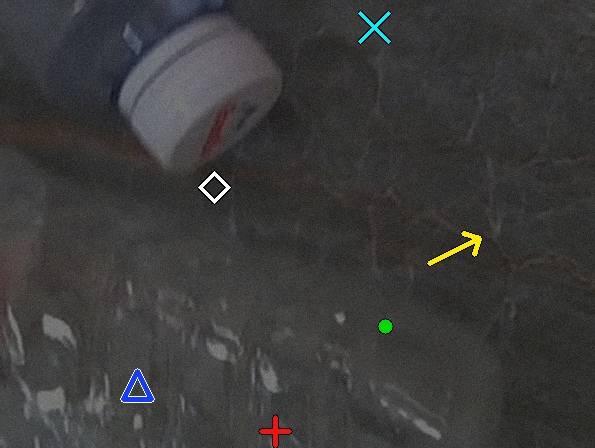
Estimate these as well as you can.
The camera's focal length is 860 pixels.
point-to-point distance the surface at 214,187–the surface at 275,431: 81 mm
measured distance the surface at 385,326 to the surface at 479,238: 56 mm
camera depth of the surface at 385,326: 154 mm
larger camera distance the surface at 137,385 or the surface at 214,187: The surface at 214,187
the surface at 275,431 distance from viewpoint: 142 mm
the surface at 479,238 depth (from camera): 201 mm
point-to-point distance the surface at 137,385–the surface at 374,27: 108 mm
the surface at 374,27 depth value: 209 mm
